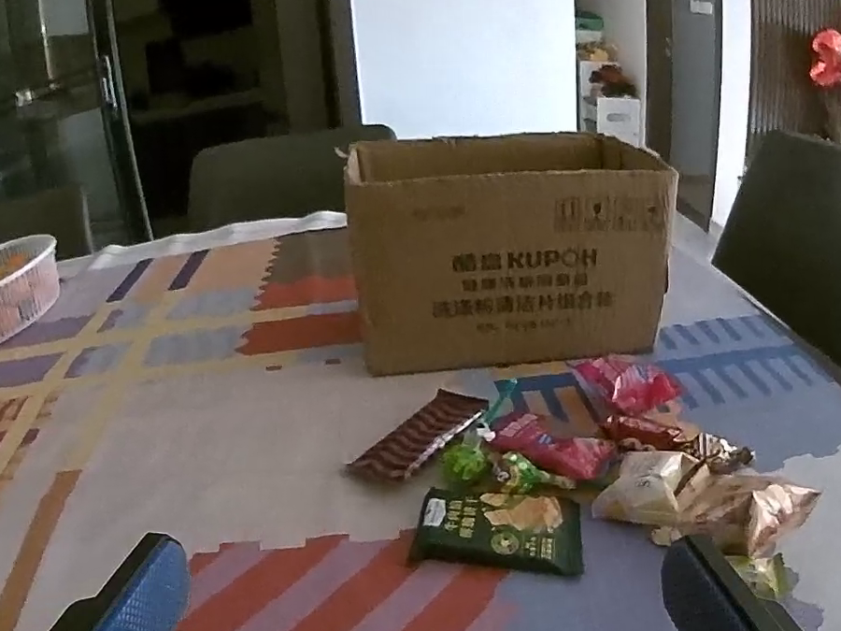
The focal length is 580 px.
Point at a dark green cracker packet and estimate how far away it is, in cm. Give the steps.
Location: (486, 530)
Opposite edges: (418, 524), (580, 537)
Apparent size = √((580 - 418)² + (537 - 524)²) = 163 px
Real size ≈ 8.6 cm
Distance = focal length · real size / apparent size = 580 · 8.6 / 163 = 30.6 cm
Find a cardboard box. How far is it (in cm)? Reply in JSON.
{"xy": [502, 247], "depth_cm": 38.1}
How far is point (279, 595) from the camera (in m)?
0.273
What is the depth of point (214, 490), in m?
0.341
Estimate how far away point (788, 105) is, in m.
2.100
